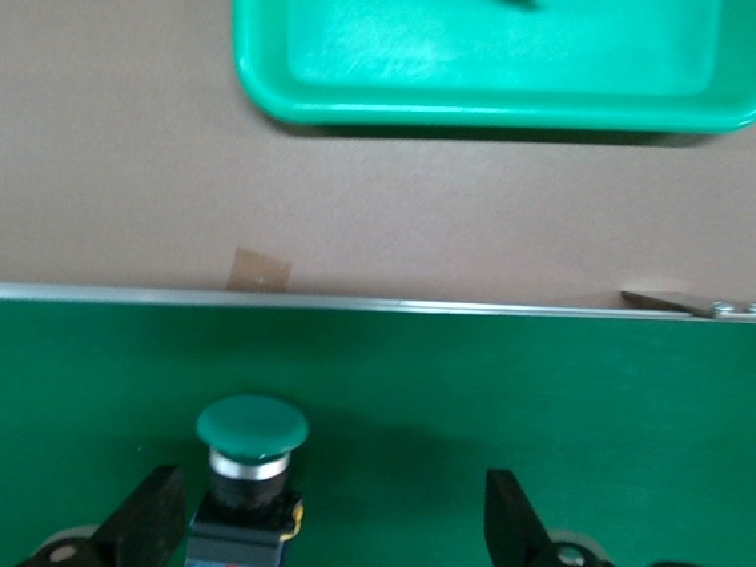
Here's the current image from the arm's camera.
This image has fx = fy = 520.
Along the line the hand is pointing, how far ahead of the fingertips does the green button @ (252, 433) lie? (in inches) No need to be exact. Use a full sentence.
To be level with the green button @ (252, 433), the gripper must still advance 1 inch.
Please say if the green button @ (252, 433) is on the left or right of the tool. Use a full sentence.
The side of the gripper that the green button @ (252, 433) is on is the left.
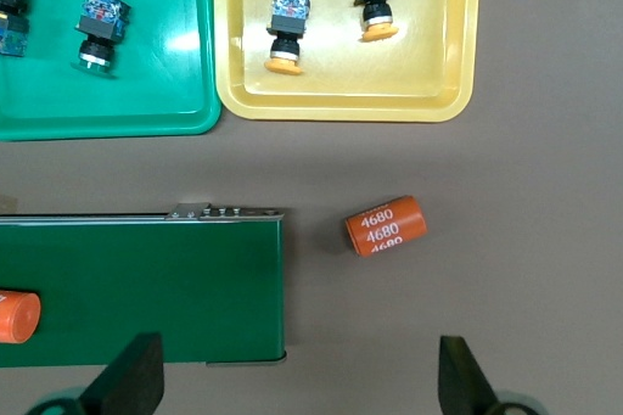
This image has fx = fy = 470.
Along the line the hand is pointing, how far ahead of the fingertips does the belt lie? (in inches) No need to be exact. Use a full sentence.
To be level with the belt, the gripper must still advance 12 inches.
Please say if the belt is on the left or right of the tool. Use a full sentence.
The side of the gripper that the belt is on is the left.
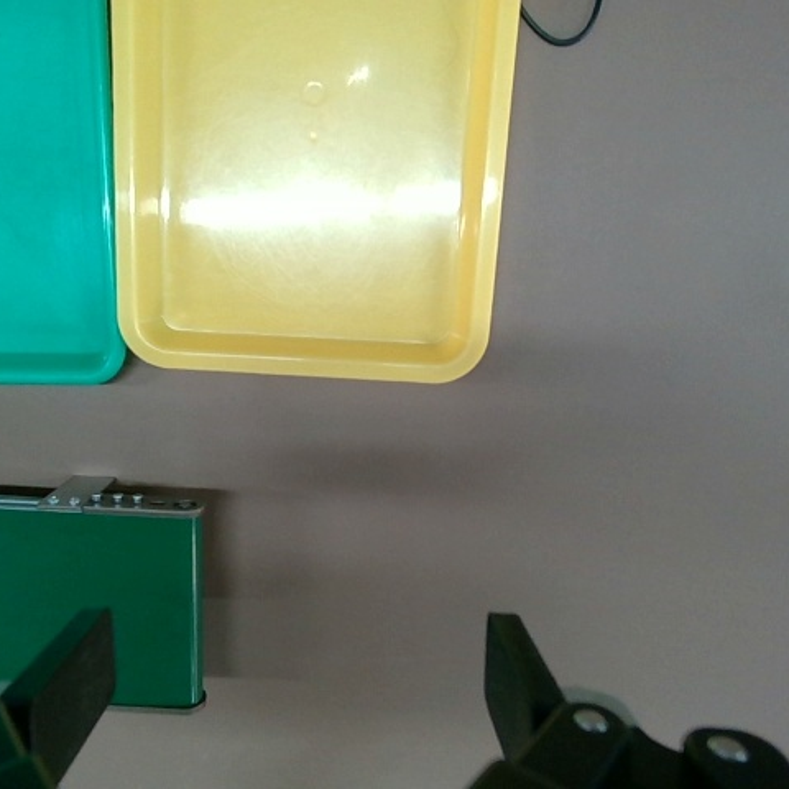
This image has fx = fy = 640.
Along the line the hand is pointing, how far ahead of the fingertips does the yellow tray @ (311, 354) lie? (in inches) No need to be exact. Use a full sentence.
To be level with the yellow tray @ (311, 354), the gripper must still advance 12 inches.
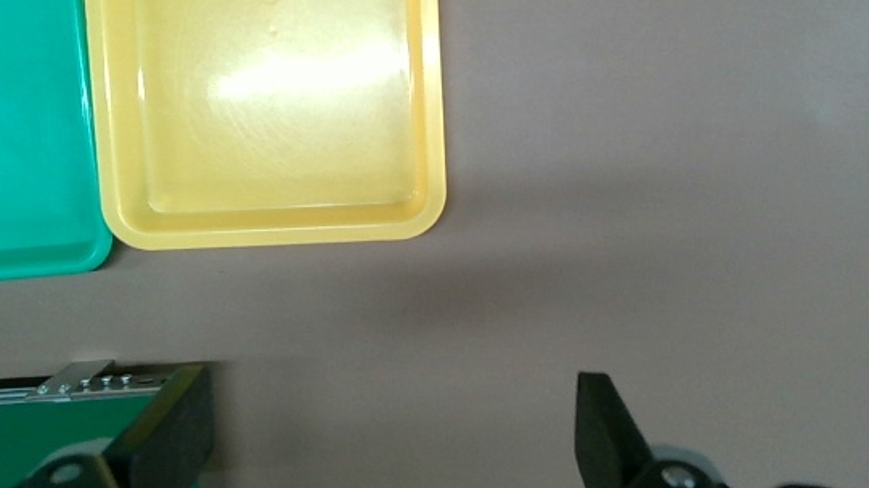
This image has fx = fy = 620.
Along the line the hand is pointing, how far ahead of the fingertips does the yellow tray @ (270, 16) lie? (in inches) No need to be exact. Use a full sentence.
To be level with the yellow tray, the gripper must still advance 14 inches.
